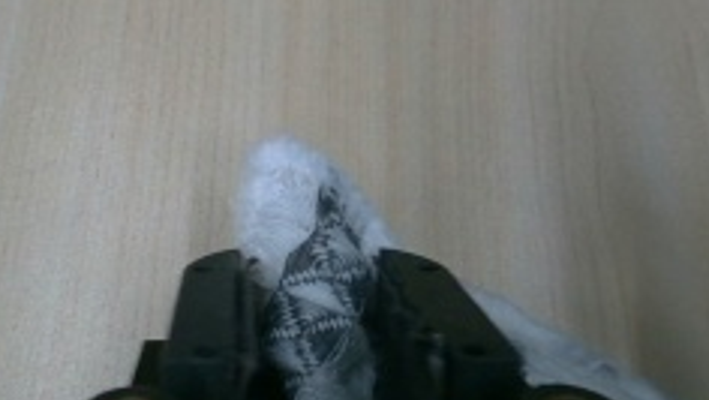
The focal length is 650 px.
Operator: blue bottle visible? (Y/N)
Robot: N
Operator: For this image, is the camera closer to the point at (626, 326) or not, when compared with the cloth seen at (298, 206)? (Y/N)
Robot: N
